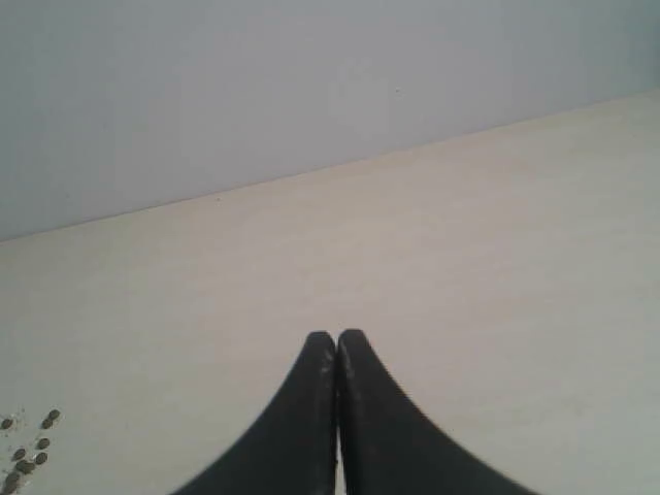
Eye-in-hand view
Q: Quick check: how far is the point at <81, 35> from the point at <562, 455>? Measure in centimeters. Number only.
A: 59.9
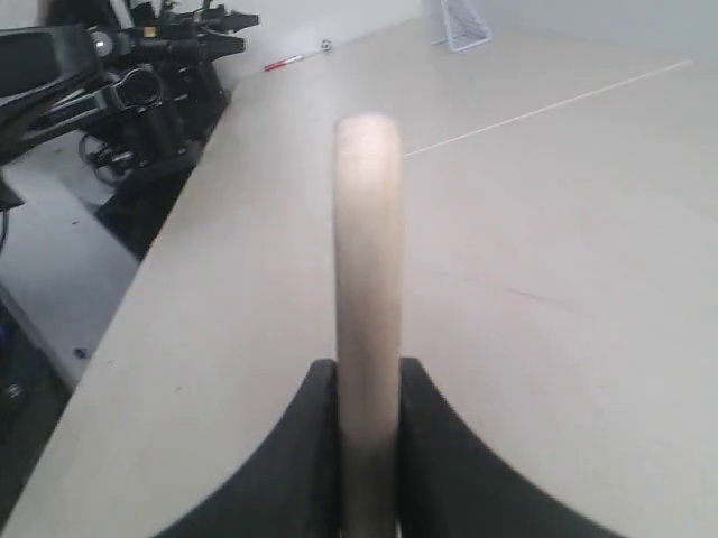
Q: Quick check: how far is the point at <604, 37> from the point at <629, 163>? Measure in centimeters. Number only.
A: 46.2
